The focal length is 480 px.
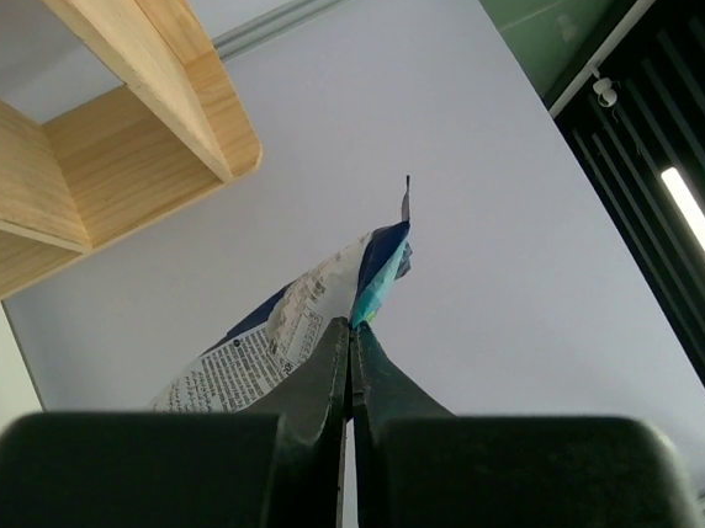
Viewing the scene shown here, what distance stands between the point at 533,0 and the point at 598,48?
0.63 metres

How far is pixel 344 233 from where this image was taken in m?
0.81

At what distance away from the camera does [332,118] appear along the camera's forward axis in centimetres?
84.2

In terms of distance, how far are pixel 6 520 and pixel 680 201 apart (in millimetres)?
2714

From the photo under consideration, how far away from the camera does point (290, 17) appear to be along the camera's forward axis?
2.807 feet

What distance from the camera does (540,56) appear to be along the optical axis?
215.2 cm

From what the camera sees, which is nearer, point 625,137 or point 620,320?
point 620,320

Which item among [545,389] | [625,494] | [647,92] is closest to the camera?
[625,494]

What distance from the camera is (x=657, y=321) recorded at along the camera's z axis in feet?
2.51

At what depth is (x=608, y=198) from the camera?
2.78 m

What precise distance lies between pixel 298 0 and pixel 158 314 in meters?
0.60

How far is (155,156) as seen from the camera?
26.25 inches

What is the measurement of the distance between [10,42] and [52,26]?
5.8 cm

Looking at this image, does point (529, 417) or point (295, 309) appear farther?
point (295, 309)

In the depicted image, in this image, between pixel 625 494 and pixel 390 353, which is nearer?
pixel 625 494

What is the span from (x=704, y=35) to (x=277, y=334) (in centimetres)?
224.4

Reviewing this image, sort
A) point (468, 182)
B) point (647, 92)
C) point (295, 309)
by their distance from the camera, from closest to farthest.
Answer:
point (295, 309) < point (468, 182) < point (647, 92)

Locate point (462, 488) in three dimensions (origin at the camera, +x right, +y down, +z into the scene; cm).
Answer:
(0.7, 1.5, 3.1)

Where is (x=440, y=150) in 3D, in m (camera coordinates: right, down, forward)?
(0.151, -0.194, 0.824)

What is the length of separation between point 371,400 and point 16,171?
0.64 m

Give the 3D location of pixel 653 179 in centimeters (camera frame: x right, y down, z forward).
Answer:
(152.7, -43.1, 239.8)

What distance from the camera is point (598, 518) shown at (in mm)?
29

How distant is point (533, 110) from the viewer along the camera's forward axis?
82.5cm
